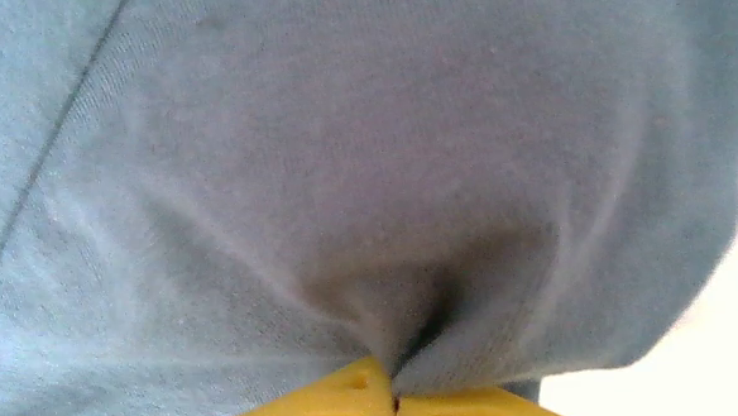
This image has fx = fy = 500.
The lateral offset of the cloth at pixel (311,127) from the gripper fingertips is 0.014 m to the left.
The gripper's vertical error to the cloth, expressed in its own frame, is 0.047 m up.
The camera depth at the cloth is 0.082 m.
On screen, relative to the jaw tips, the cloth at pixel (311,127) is higher.
